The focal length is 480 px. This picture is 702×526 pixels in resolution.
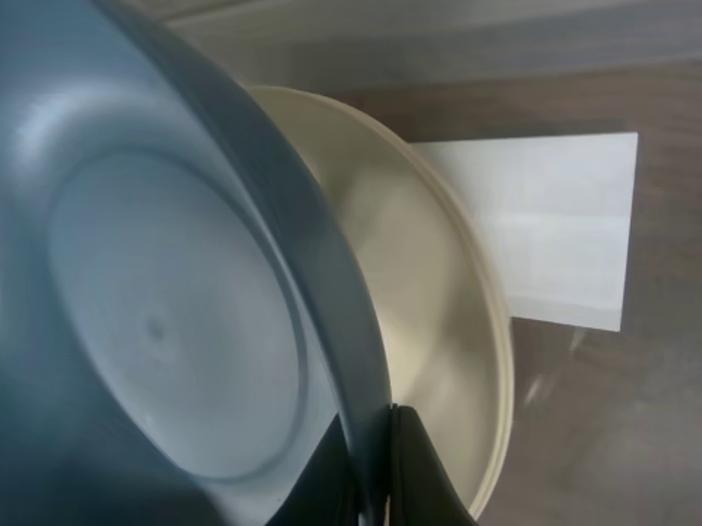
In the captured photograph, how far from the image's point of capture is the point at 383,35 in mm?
214

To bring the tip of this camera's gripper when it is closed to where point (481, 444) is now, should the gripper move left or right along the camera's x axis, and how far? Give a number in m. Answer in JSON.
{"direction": "right", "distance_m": 0.045}

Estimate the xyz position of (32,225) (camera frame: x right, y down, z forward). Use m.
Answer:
(-0.106, -0.012, 0.160)

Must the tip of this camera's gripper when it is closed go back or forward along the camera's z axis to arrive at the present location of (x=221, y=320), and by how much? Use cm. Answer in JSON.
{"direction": "forward", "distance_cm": 4.1}

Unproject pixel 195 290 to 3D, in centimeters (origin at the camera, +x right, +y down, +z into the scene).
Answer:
(-4.5, 0.8, 13.7)

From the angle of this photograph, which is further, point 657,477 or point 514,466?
point 514,466

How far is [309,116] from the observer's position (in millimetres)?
176

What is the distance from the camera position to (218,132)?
71 millimetres

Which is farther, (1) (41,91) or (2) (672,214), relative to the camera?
(2) (672,214)

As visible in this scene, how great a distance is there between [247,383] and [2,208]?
0.101m

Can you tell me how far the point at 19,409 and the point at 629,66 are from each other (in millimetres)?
248

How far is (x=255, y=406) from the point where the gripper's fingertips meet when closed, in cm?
5.4

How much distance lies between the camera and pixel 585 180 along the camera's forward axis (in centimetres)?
17.7

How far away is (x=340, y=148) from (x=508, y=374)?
0.102 meters

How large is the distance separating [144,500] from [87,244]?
0.296ft

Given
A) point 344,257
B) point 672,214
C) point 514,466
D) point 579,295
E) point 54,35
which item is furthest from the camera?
point 514,466

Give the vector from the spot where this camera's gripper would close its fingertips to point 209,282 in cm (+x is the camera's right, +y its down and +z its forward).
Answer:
(-4.2, -2.9, 3.9)

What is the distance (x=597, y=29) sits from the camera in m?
0.168

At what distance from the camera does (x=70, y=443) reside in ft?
0.562

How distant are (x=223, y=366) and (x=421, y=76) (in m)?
0.148

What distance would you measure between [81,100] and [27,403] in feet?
0.366

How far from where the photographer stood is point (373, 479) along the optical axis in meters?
0.071

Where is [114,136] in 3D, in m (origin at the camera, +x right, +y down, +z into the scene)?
(-0.065, -0.035, 0.132)

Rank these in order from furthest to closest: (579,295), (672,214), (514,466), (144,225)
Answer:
(514,466), (579,295), (672,214), (144,225)

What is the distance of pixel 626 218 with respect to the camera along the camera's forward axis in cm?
17.1

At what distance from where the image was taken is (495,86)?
0.190m

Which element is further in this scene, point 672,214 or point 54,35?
point 672,214
